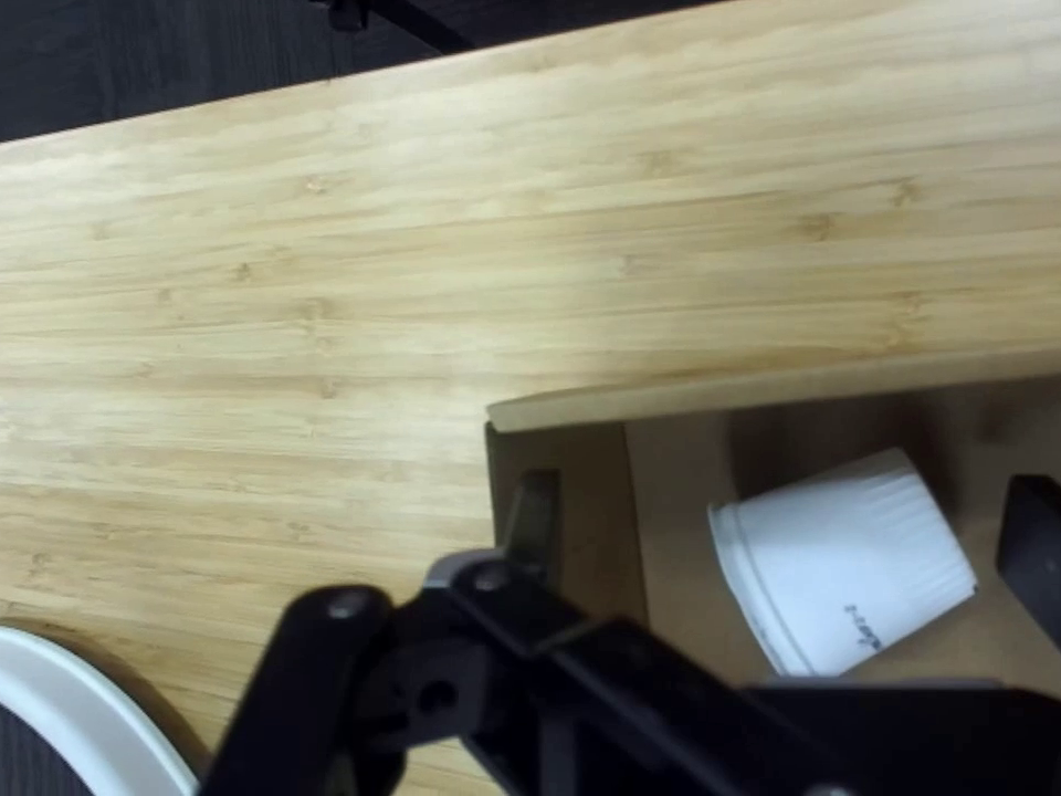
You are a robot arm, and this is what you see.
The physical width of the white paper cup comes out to 47 millimetres.
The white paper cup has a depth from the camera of 169 millimetres.
